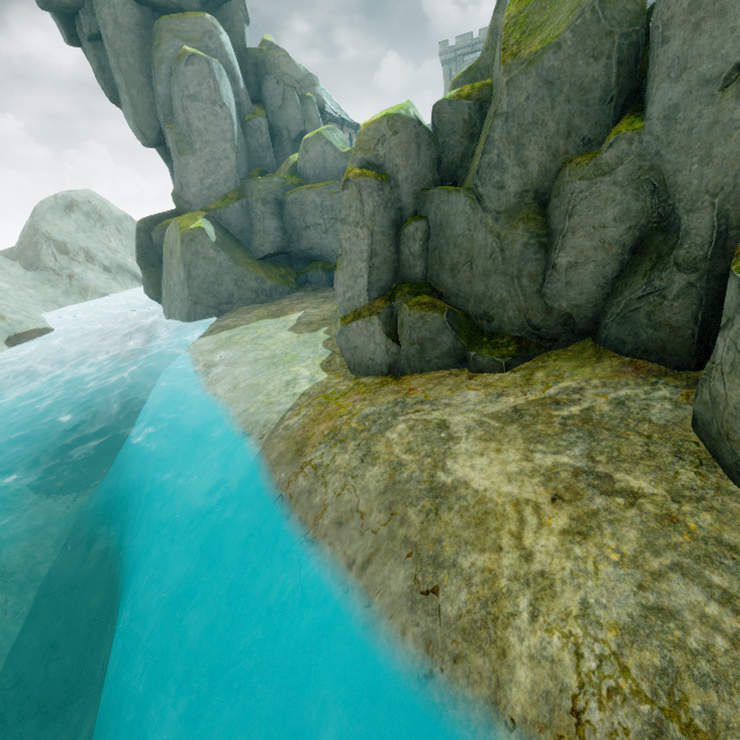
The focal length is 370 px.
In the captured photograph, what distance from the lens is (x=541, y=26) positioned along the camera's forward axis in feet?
20.9

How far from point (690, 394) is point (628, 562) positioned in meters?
3.10

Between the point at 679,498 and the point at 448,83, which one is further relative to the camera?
the point at 448,83

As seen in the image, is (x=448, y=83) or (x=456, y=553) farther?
(x=448, y=83)

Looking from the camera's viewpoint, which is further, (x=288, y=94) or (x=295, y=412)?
(x=288, y=94)

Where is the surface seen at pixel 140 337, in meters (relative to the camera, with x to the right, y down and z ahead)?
(-27.39, -3.93, 44.16)

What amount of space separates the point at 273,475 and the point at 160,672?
337cm

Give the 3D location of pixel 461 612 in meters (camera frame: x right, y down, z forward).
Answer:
(0.98, 2.59, 3.96)

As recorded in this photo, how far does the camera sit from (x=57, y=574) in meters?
12.6

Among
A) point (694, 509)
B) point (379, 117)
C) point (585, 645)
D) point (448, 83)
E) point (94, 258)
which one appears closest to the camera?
point (585, 645)

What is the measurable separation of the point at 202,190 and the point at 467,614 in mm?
26045

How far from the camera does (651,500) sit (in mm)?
4020

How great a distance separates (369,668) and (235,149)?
2680cm

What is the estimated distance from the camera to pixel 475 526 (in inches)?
174

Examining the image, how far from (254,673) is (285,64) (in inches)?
1304

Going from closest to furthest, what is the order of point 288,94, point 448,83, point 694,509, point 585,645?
point 585,645, point 694,509, point 288,94, point 448,83

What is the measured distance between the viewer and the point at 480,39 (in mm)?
47875

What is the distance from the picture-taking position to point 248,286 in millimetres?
22234

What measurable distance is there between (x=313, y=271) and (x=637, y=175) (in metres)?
20.1

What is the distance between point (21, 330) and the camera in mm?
25578

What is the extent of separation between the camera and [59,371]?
79.5 ft

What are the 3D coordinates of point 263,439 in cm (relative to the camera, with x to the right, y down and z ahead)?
(-243, 159, 839)

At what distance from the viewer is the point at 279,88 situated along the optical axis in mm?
26125
